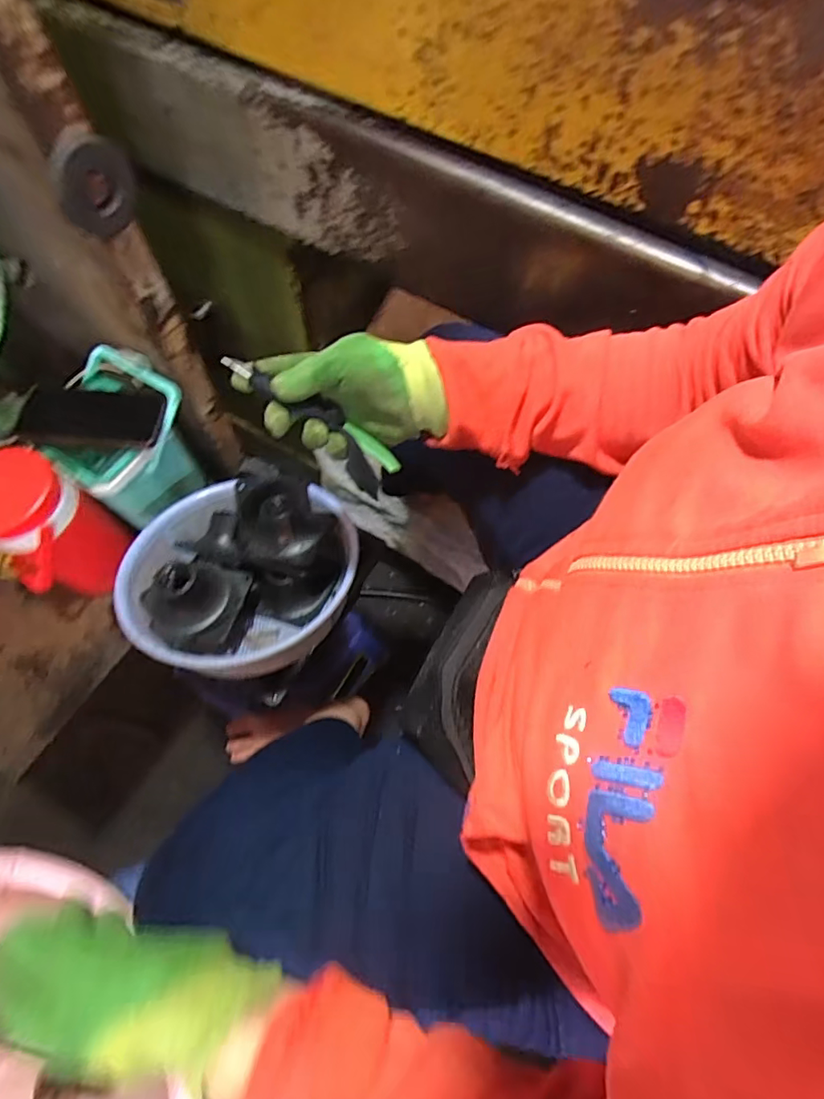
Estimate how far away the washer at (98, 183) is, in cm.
43.3
